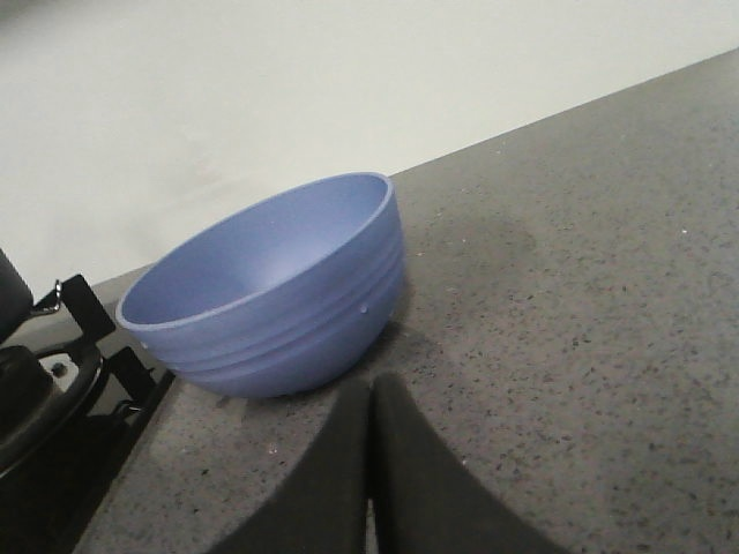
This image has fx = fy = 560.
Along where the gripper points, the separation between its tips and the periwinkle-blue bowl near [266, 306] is 4 inches.
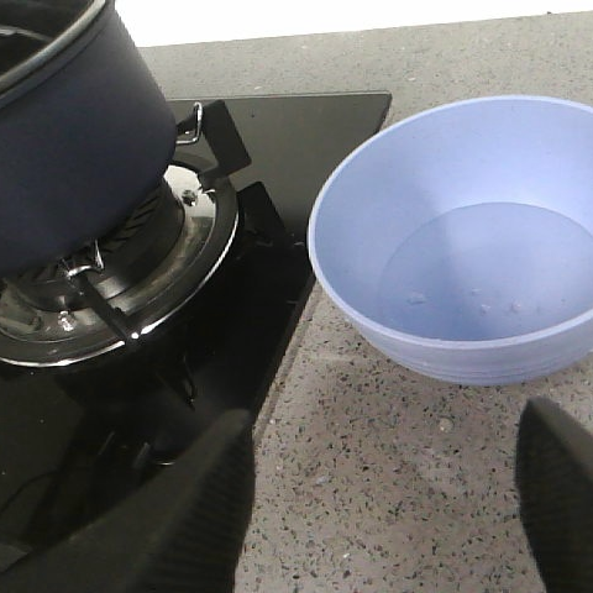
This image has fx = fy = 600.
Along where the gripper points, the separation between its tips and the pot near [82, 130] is 7 inches.
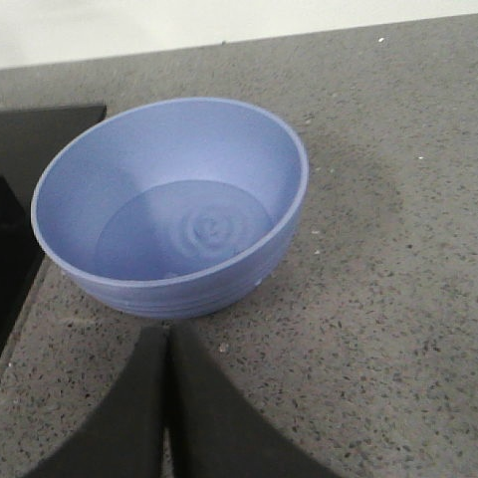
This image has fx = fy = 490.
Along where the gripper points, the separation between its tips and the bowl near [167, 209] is 8 inches.
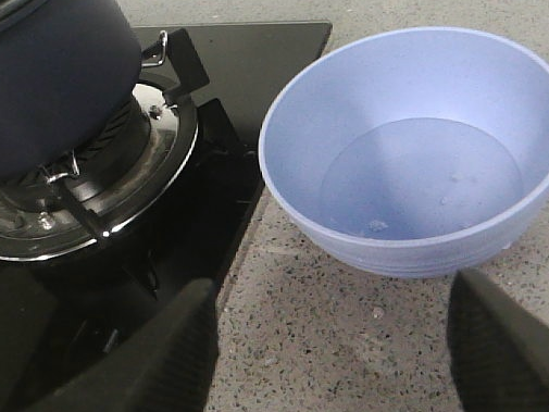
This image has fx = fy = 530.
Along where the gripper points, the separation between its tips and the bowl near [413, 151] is 8 inches.
